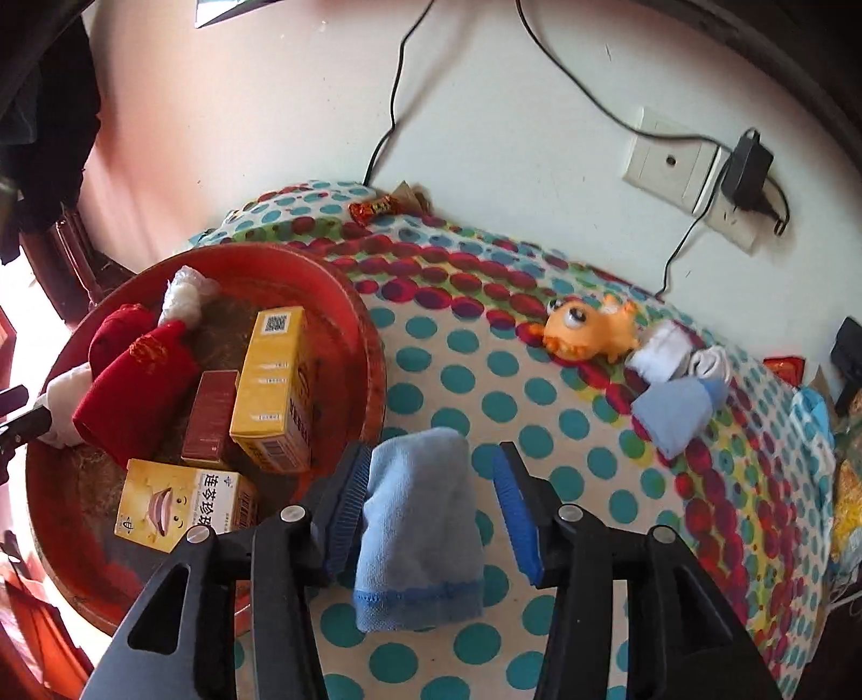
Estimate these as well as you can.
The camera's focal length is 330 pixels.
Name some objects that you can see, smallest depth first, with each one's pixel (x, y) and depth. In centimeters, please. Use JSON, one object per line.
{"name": "yellow box", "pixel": [271, 421], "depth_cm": 13.9}
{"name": "white wall socket", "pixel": [678, 173], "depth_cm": 20.7}
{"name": "white plastic bag", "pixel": [185, 298], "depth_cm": 21.0}
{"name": "orange fish toy", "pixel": [574, 330], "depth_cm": 21.3}
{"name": "red candy wrapper", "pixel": [362, 214], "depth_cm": 33.8}

